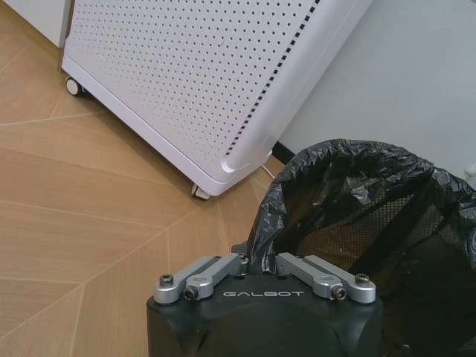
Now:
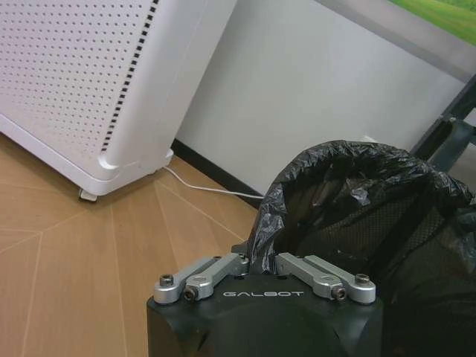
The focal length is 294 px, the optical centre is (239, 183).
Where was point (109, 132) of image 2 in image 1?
[236, 138]
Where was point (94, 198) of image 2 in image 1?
[207, 197]
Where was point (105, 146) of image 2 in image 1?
[230, 150]
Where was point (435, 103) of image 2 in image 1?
out of view
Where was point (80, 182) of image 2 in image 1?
[198, 181]
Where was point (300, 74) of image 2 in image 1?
[420, 76]
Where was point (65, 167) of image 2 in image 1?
[186, 166]
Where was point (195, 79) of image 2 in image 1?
[313, 83]
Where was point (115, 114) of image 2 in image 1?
[245, 121]
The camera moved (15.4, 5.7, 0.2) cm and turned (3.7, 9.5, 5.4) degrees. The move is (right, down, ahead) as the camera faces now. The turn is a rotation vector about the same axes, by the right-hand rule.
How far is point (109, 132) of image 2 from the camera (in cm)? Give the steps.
Same point in image 1: (236, 138)
Lens distortion: small
Corrected for the turn = (236, 138) rotated by (-3.7, -9.5, -5.4) degrees = (184, 159)
Parallax in x = 184 - 109 = 75 px
Pixels from centre = 184 - 239 = -55 px
Depth = (focal length * move right - pixels from centre * move ahead) / parallax = (294 * 15.4 - (-55) * 0.2) / 75 = (4527.6 - (-11)) / 75 = 4538.6 / 75 = 60.5 cm
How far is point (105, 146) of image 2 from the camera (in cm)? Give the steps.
Same point in image 1: (230, 150)
Lens distortion: small
Corrected for the turn = (230, 150) rotated by (-3.7, -9.5, -5.4) degrees = (178, 172)
Parallax in x = 178 - 105 = 73 px
Pixels from centre = 178 - 239 = -61 px
Depth = (focal length * move right - pixels from centre * move ahead) / parallax = (294 * 15.4 - (-61) * 0.2) / 73 = (4527.6 - (-12.2)) / 73 = 4539.8 / 73 = 62.2 cm
